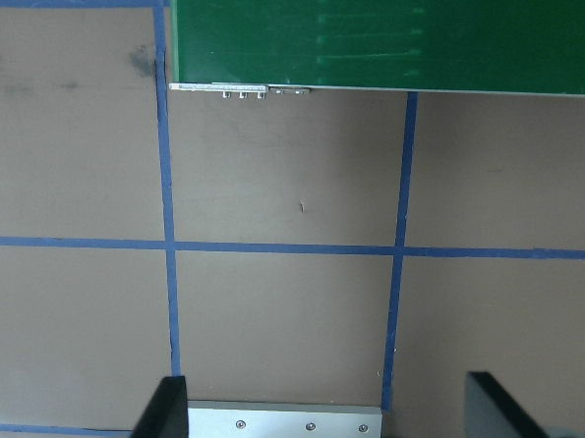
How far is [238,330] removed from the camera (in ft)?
1.650

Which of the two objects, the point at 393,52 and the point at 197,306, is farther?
the point at 197,306

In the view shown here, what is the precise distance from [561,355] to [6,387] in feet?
2.087

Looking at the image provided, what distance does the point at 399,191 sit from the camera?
45.8cm

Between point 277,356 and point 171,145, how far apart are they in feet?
0.844

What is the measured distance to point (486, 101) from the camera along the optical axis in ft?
1.424

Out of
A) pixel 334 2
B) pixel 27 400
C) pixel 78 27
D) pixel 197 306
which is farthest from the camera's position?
pixel 27 400

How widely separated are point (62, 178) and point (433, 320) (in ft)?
1.370

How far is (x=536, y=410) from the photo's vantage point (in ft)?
1.710

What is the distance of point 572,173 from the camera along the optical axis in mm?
450

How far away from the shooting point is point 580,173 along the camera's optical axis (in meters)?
0.450

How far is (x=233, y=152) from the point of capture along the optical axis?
1.483ft

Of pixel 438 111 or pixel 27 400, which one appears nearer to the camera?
pixel 438 111

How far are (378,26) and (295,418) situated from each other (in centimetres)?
41.8

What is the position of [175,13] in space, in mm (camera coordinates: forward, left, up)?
(355, 92, 162)

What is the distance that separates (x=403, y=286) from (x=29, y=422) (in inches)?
18.54

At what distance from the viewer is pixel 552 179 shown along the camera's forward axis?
0.452m

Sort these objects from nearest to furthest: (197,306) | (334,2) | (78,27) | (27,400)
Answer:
(334,2) < (78,27) < (197,306) < (27,400)

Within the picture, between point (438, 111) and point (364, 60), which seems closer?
point (364, 60)

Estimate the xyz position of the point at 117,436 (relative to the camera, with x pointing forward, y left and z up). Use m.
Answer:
(0.539, 0.208, -0.259)

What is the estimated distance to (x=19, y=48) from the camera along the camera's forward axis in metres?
0.431

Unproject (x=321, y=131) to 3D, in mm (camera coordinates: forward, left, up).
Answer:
(444, -29, 86)

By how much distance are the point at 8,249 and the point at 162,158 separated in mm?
201
